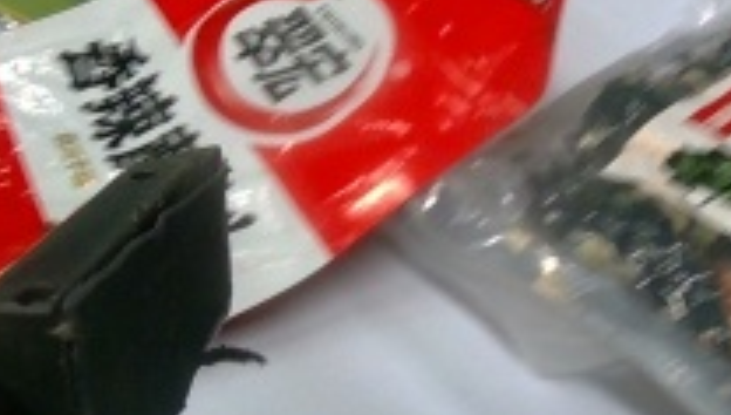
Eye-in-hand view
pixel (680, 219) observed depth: 18.6 cm
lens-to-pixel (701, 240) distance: 18.0 cm
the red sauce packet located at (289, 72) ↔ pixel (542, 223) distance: 9.5 cm
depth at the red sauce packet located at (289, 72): 24.0 cm
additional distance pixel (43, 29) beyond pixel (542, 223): 8.3 cm
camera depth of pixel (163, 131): 24.3 cm
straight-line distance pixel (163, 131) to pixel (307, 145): 5.1 cm
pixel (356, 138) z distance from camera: 21.4 cm
